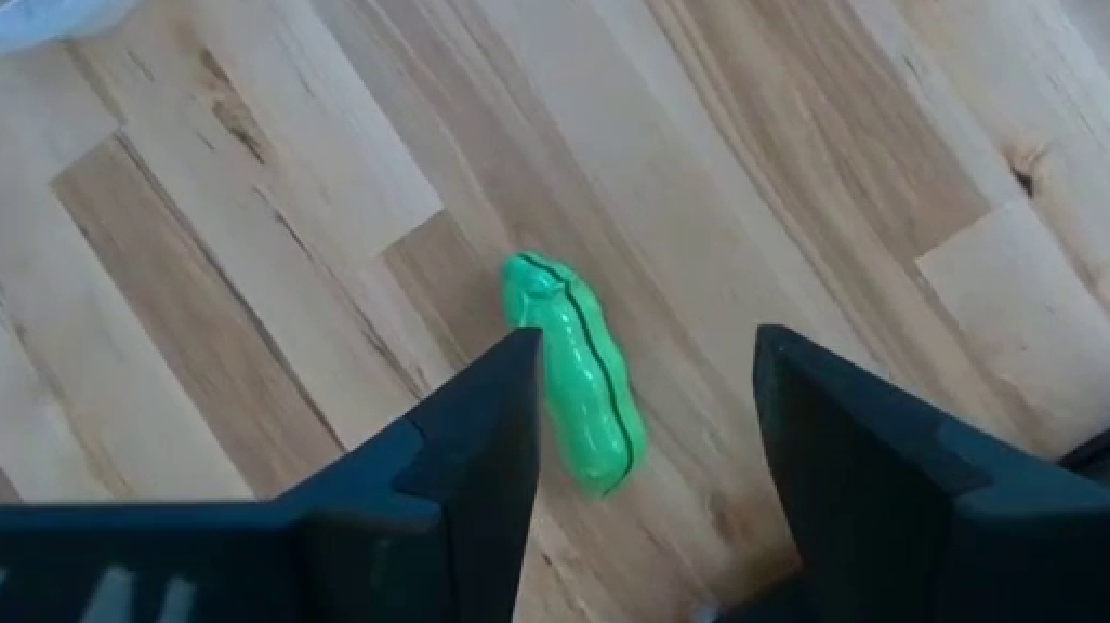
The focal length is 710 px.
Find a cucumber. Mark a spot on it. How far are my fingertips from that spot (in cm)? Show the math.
Where the fingertips would meet: pixel (658, 357), depth ≈ 10.9 cm
Cucumber: pixel (546, 295), depth ≈ 24.3 cm
Ahead = object depth - fingertip depth = 24.3 - 10.9 = 13.4 cm
Right of the fingertips ≈ -2.5 cm
Down from the fingertips ≈ 0.1 cm
Total distance = sqrt(ahead^2 + right^2 + down^2) = sqrt(13.4^2 + (-2.5)^2 + 0.1^2) = 13.6 cm
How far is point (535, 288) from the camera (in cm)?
24.4
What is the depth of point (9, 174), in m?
0.289
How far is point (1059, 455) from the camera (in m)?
0.253
